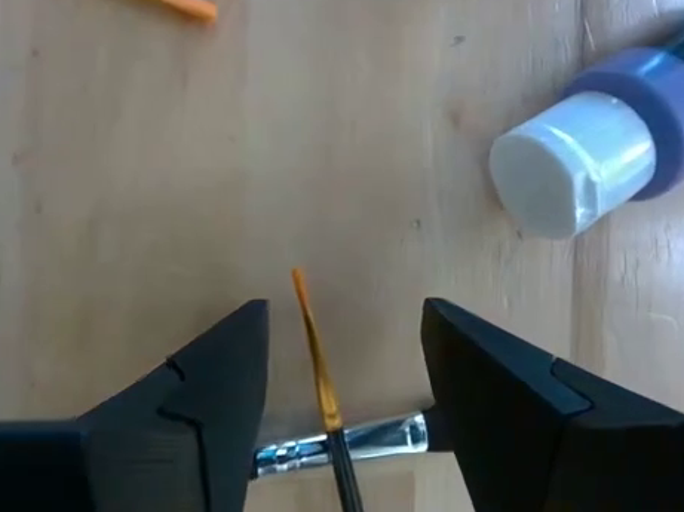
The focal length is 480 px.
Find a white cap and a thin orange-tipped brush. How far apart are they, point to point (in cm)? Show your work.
White cap: pixel (574, 158), depth ≈ 9.6 cm
Thin orange-tipped brush: pixel (189, 5), depth ≈ 10.7 cm
Difference in the image plane ≈ 8.7 cm
Depth difference = 10.7 − 9.6 = 1.1 cm
Distance = √(difference in the image plane² + depth difference²) = √(8.7² + 1.1²) = 8.8 cm
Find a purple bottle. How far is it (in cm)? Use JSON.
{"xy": [661, 106], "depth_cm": 9.7}
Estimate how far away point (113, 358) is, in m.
0.10
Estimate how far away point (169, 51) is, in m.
0.11
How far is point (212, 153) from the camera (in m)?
0.11
